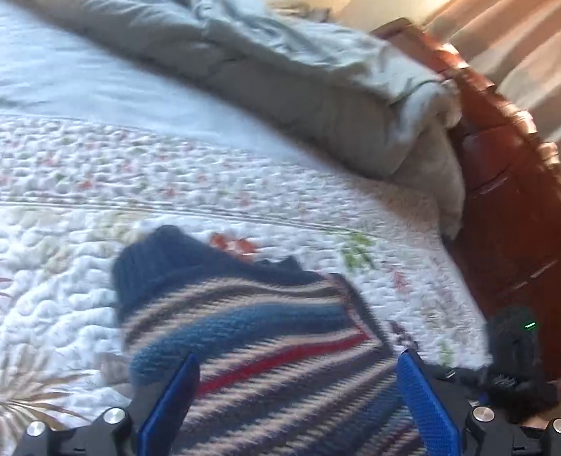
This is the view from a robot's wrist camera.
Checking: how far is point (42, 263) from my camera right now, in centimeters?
~19.4 centimeters
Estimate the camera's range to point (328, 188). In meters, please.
~0.561 meters
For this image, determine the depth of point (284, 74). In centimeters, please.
~59.9 centimeters
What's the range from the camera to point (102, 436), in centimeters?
~5.5 centimeters
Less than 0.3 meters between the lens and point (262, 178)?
Nope
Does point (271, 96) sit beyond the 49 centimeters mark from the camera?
Yep
